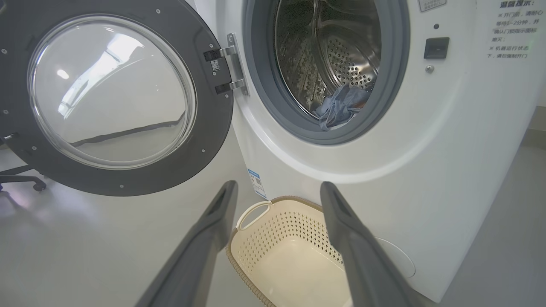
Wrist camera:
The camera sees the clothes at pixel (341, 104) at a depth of 0.440 m.
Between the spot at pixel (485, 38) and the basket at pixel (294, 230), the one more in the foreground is the spot at pixel (485, 38).
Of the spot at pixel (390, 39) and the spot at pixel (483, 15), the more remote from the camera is the spot at pixel (390, 39).
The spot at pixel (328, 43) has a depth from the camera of 0.719 m.
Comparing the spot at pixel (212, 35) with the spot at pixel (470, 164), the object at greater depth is the spot at pixel (212, 35).
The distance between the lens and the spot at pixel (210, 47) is 0.464 m.
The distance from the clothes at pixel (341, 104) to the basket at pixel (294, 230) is 0.373 m.
